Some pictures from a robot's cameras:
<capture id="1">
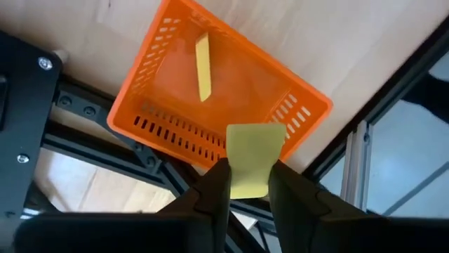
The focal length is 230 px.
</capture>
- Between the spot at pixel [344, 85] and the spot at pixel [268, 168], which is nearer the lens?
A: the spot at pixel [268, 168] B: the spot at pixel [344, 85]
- A
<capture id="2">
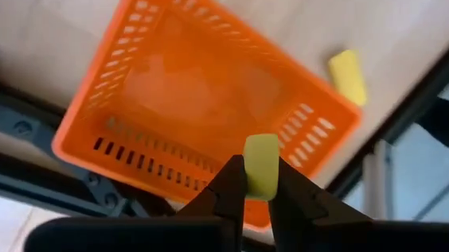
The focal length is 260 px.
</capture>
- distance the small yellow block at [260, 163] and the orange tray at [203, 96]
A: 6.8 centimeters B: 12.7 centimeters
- B
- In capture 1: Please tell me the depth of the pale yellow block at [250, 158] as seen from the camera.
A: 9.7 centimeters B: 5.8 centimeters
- A
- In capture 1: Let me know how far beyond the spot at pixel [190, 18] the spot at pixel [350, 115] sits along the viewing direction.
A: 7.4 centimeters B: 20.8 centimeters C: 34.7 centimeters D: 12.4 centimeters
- A
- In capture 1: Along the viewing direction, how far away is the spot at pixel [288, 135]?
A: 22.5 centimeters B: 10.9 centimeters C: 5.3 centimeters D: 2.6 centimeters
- A
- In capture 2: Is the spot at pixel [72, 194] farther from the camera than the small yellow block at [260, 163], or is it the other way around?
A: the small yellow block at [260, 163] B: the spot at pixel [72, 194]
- B
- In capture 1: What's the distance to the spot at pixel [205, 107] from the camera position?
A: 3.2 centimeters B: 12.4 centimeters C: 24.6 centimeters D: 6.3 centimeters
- C
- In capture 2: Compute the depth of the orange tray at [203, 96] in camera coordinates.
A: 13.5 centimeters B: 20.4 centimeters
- B
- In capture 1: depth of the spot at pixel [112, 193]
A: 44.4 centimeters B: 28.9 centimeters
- B
